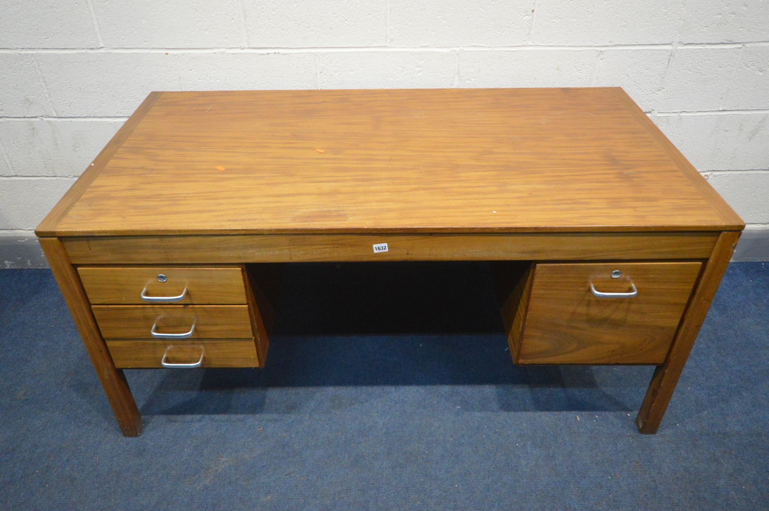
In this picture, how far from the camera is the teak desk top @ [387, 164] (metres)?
Roughly 1.675 m from the viewpoint.
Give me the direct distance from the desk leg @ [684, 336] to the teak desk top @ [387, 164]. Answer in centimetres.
Straight line: 81.3 cm.
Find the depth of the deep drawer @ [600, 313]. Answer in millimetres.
Roughly 1641 mm from the viewpoint.
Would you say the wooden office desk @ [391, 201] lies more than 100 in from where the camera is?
No
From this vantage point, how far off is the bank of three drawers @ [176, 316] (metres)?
1.654 m.
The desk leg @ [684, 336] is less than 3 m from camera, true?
Yes
